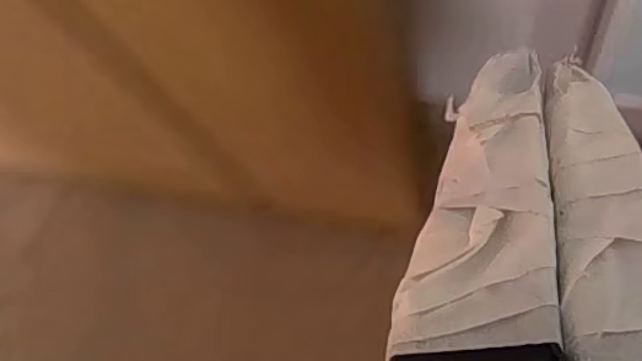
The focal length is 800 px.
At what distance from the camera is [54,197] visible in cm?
88.6

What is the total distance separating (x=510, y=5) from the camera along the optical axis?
55.3cm

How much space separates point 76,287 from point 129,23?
0.496 metres

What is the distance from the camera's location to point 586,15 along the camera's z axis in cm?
58.1

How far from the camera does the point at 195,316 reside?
2.729 feet

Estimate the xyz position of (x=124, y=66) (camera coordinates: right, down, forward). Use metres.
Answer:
(-0.112, -0.067, 0.491)

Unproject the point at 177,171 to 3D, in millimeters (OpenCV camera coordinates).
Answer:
(-121, -9, 730)

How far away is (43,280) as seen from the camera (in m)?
0.866

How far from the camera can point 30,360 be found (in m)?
0.848

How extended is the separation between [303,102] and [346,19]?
0.122 meters

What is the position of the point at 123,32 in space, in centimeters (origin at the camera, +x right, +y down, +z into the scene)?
(-10.0, -7.7, 43.3)

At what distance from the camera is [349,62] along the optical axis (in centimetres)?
41.4

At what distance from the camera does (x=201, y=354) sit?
821mm

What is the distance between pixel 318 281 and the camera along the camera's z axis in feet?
2.690

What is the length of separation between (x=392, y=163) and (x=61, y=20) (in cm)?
24.1

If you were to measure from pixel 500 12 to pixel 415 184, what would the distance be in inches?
6.11
